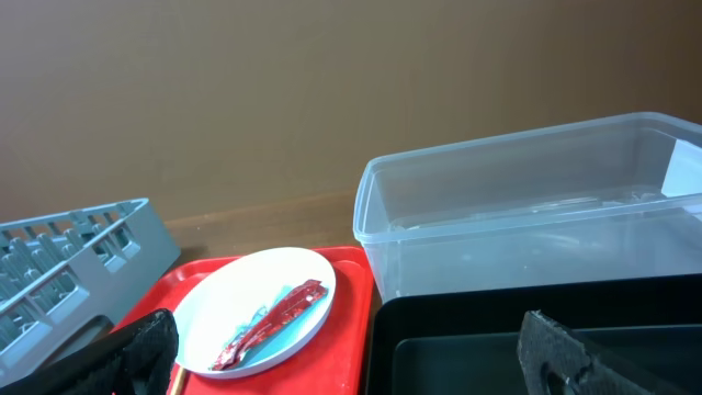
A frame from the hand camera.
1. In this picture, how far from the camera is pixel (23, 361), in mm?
around 340 mm
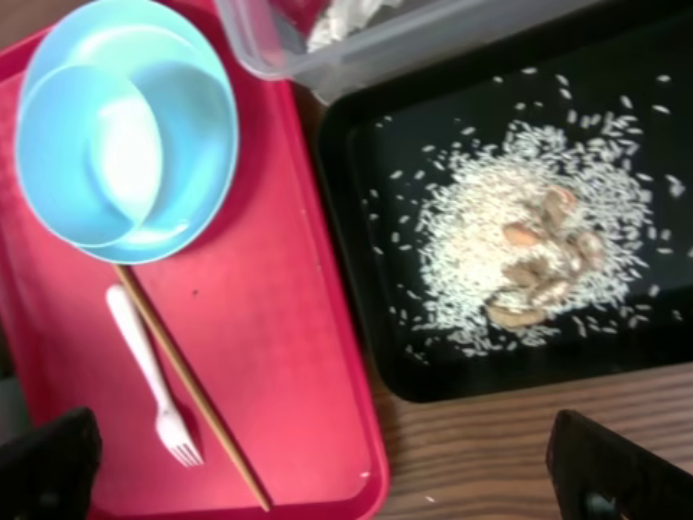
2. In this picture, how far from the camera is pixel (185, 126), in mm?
around 314 mm
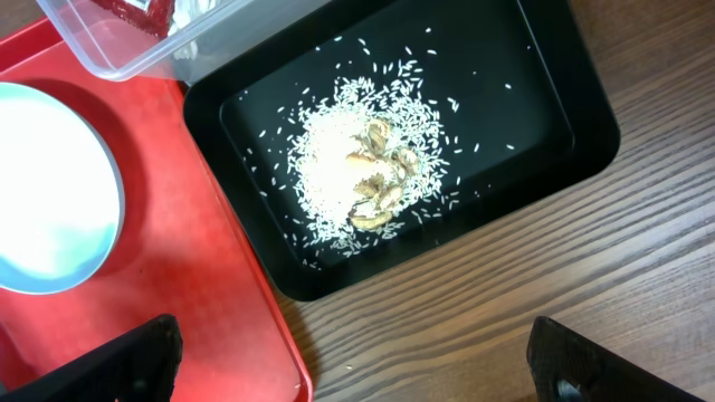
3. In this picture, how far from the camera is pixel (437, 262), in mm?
around 309 mm
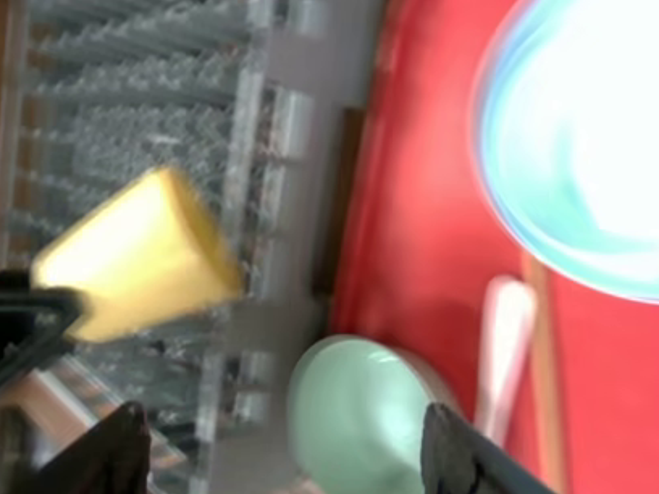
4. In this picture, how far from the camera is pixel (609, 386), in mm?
around 292 mm
